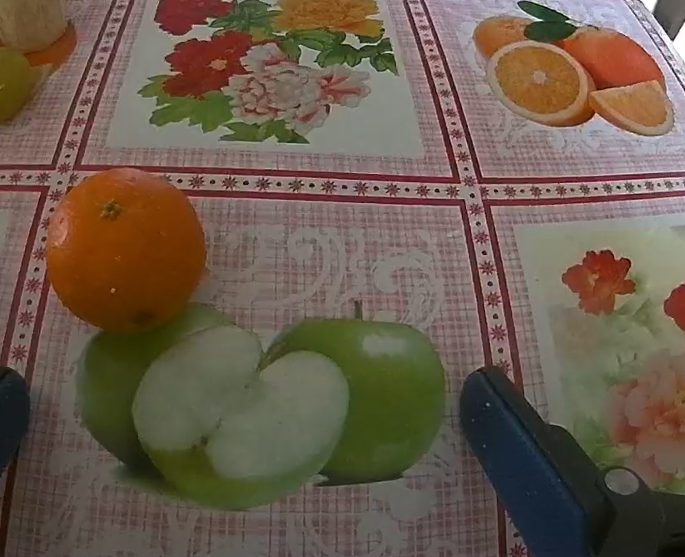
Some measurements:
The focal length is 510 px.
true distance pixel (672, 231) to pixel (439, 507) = 11.5 cm.
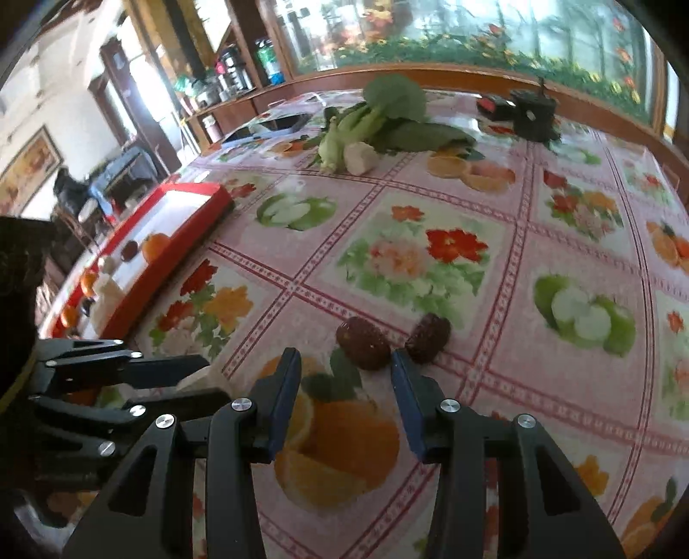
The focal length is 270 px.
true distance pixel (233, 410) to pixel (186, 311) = 14.3 cm.
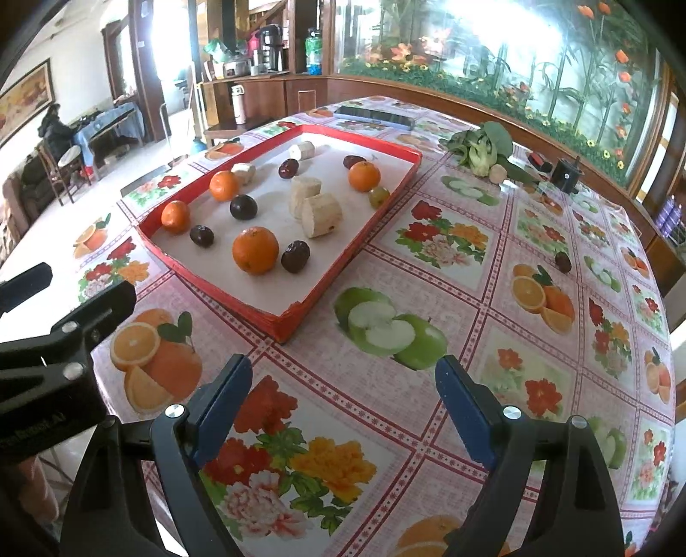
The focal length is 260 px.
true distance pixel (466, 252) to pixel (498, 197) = 15.3 cm.
